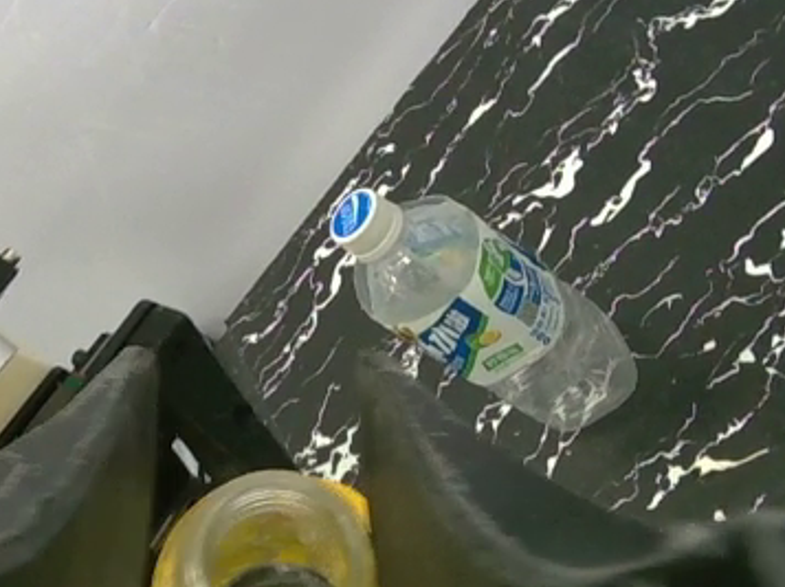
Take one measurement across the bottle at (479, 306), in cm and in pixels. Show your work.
True size ≈ 6.9 cm
Endpoints: (442, 362), (519, 247)
Apparent size = sqrt((519 - 442)^2 + (362 - 247)^2) = 138 px
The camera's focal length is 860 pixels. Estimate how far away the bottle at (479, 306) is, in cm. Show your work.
Depth = focal length * true size / apparent size = 860 * 6.9 / 138 = 43.0 cm
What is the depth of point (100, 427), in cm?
10.4
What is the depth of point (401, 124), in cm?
77.4
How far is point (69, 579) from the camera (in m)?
0.08
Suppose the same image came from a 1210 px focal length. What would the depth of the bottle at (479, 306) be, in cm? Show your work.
Depth = focal length * true size / apparent size = 1210 * 6.9 / 138 = 60.5 cm
